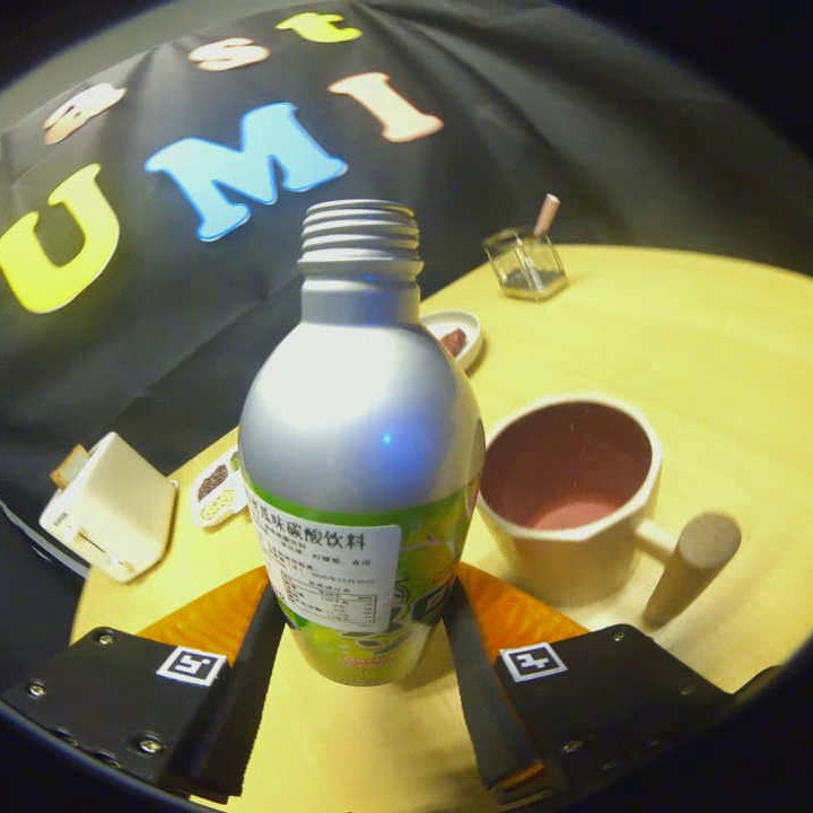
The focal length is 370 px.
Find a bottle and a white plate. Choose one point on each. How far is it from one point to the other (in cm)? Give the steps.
Bottle: pixel (360, 430), depth ≈ 7.2 cm
White plate: pixel (440, 320), depth ≈ 50.6 cm
Difference across the image ≈ 20.1 cm
Depth difference = 50.6 - 7.2 = 43.4 cm
Total distance = sqrt(difference across the image^2 + depth difference^2) = sqrt(20.1^2 + 43.4^2) = 47.8 cm
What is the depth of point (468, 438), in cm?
8.3
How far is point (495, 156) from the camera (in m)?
0.65
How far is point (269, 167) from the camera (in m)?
0.54
